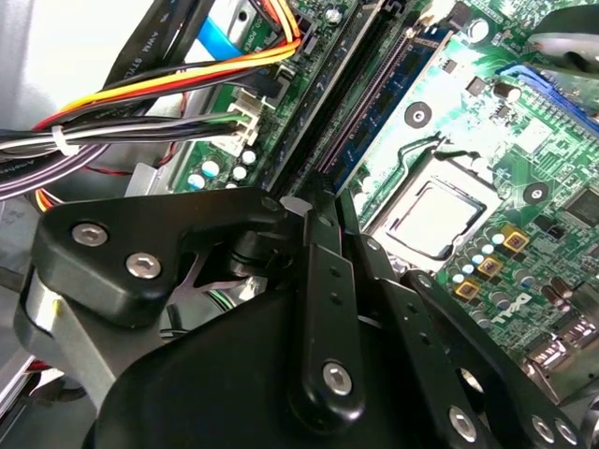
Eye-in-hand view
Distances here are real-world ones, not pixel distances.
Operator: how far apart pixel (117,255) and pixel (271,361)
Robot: Around 36 mm.
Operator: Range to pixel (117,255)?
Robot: Depth: 71 mm.
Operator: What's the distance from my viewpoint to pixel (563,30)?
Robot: Close to 111 mm.
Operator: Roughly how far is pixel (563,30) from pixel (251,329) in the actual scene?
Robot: About 125 mm, straight-line.
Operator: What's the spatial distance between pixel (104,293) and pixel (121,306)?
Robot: About 4 mm.
